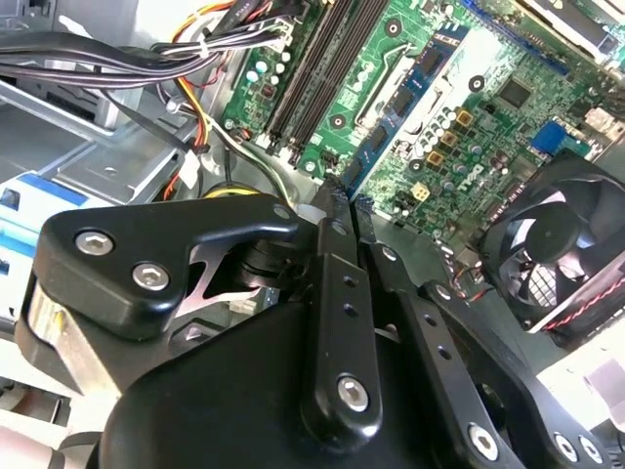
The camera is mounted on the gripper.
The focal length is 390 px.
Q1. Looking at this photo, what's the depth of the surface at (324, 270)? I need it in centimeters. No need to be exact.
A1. Approximately 9 cm.

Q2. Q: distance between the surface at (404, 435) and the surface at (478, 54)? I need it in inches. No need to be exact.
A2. Roughly 11 in.

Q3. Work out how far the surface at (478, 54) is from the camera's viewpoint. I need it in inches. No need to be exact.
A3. It's roughly 11 in from the lens.

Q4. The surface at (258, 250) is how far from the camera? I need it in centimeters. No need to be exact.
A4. Roughly 11 cm.

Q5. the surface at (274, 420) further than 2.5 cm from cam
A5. Yep.

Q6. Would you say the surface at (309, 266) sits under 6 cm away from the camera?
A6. Nope.

